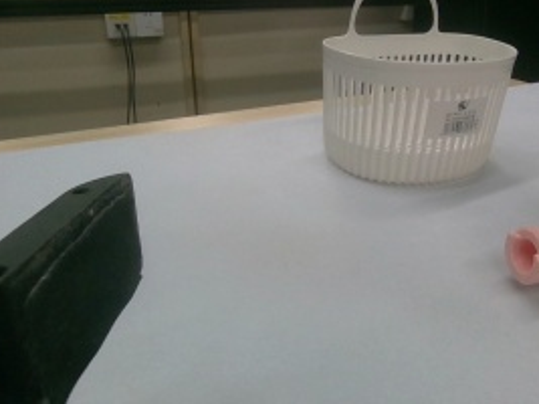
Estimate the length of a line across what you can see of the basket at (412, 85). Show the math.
Real span ≈ 14.3 cm
Opposite edges: (323, 58), (500, 106)
Span in the image = √((500 − 323)² + (106 − 58)²) = 183 px
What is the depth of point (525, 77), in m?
1.271
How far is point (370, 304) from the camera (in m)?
0.232
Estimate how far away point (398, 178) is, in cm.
34.4
